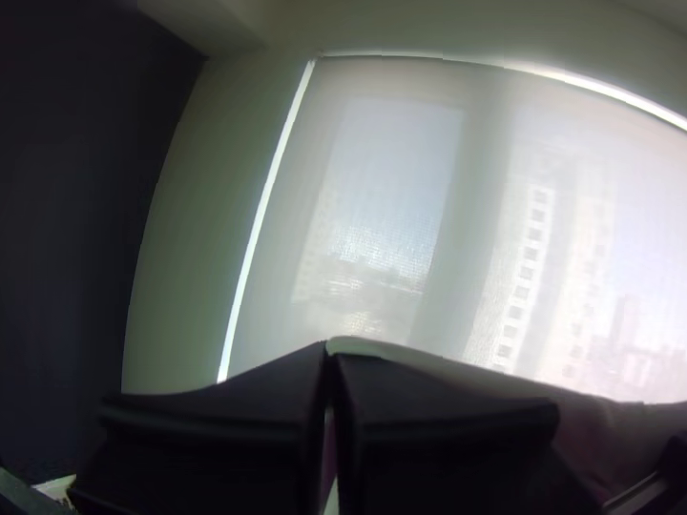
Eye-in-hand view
1. between the spot at (401, 234) and the spot at (232, 189) which is further from camera
The spot at (232, 189)
2. Compare the depth of the spot at (558, 89) and the spot at (248, 335); which is closer to the camera?
The spot at (558, 89)
3. Any idea how far the spot at (232, 189) is from the spot at (113, 70)? A rough figure will do.
632 millimetres
4. Tell me the distance between the camera and the spot at (185, 90). A rough figure will do.
1056 millimetres
5. Give me the depth of the spot at (418, 30). A rough figure will do.
783 millimetres
6. What depth would a depth sensor at the camera report for the spot at (113, 70)? A rough figure will do.
770 millimetres
7. Distance of the spot at (418, 30) relative to the spot at (558, 89)? A rough figure will do.
434 millimetres
